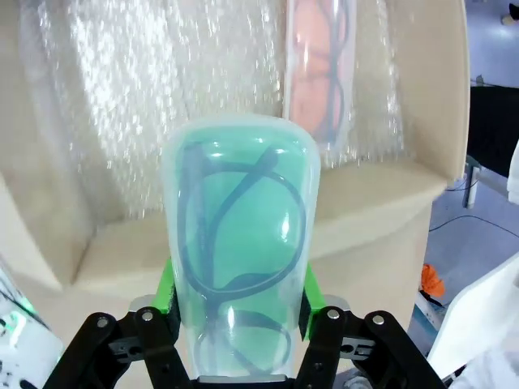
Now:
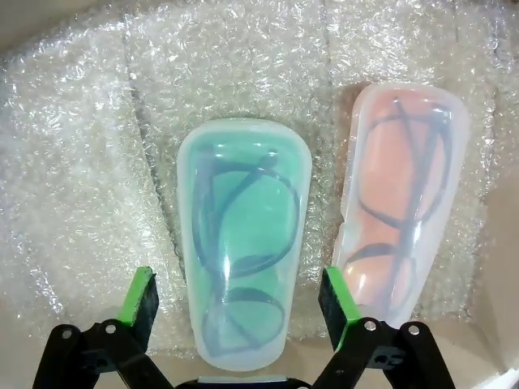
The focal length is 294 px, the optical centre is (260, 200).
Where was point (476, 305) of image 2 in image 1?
[411, 140]
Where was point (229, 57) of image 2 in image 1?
out of view
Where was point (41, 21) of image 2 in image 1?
out of view
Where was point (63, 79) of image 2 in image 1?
out of view
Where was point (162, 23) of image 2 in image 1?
out of view
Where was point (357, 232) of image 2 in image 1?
[299, 62]
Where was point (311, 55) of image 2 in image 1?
out of view
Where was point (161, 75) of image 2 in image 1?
out of view
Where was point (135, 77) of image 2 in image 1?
out of view
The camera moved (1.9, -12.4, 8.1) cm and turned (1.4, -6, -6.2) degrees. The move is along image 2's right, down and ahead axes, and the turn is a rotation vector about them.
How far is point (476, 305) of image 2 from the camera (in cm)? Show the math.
In image 1: (411, 140)
Lens distortion: too large to triangulate
Estimated depth ≈ 18.2 cm
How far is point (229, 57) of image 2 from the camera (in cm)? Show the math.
In image 1: out of view, so can't triangulate
Estimated depth ≈ 12.5 cm
